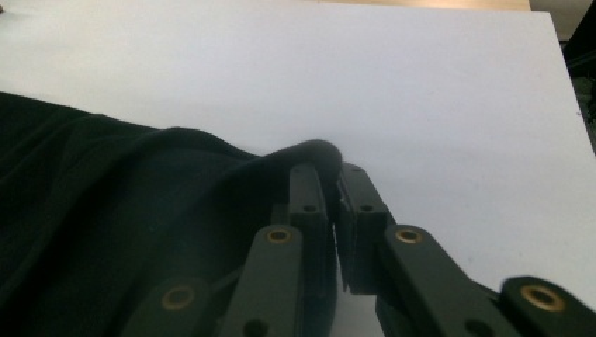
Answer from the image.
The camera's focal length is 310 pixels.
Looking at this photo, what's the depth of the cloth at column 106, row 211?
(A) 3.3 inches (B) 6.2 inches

(B) 6.2 inches

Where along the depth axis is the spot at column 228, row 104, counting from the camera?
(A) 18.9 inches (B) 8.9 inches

(B) 8.9 inches

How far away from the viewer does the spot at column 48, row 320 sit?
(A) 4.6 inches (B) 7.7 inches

(A) 4.6 inches

